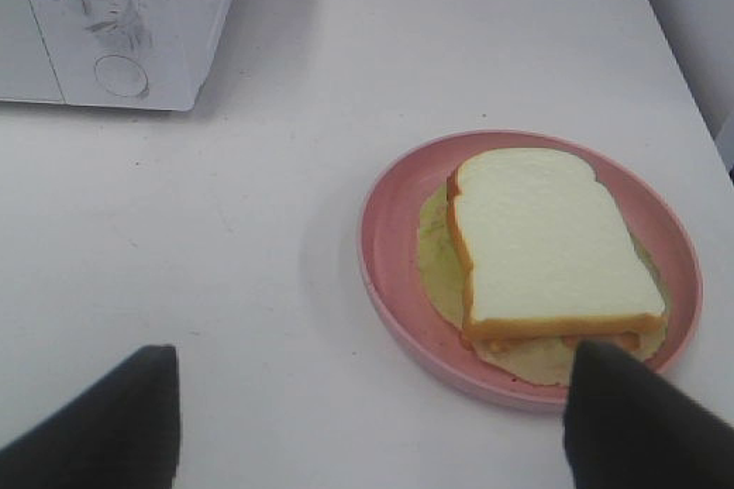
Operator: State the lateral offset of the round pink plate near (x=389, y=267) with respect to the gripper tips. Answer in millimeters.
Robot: right: 16 millimeters
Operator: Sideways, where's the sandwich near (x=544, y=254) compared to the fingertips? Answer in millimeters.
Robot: right: 105 millimeters
